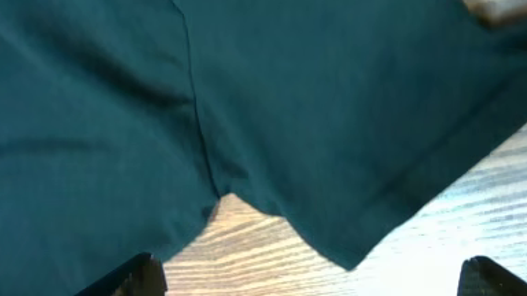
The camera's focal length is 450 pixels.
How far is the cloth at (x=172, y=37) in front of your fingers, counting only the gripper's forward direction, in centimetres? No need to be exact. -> 13
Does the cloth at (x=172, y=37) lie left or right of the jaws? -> left
